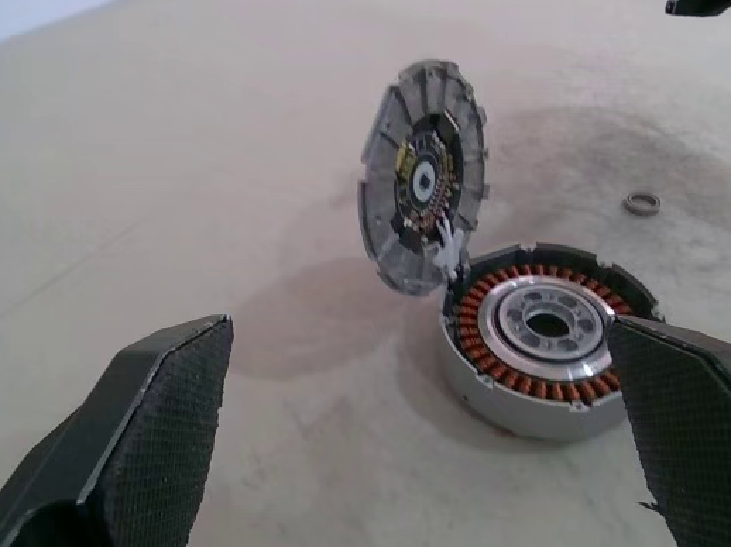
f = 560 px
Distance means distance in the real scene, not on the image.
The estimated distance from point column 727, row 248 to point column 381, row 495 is 228 millimeters.
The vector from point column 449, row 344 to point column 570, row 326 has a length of 54 millimeters.
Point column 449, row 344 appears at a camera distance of 214 millimeters.
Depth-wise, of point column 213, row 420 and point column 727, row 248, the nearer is point column 213, row 420.
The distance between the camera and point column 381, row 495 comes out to 202 millimeters.
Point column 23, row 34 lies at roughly 600 millimeters from the camera.
